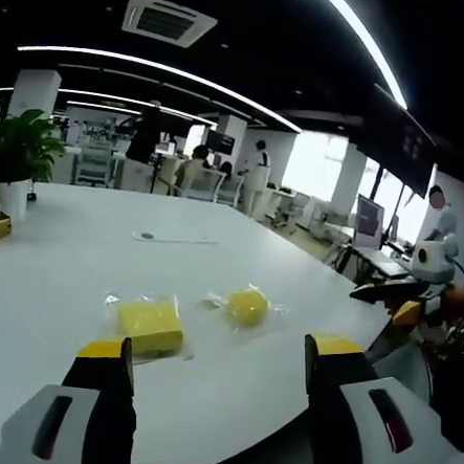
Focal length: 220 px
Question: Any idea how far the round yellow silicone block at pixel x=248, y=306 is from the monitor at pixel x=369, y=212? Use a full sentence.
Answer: The actual distance between the round yellow silicone block at pixel x=248, y=306 and the monitor at pixel x=369, y=212 is close to 0.894 meters.

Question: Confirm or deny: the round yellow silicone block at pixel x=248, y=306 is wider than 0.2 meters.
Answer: no

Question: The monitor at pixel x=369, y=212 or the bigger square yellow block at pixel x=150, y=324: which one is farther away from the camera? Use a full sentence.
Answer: Of the monitor at pixel x=369, y=212 and the bigger square yellow block at pixel x=150, y=324, the camera is farther from the monitor.

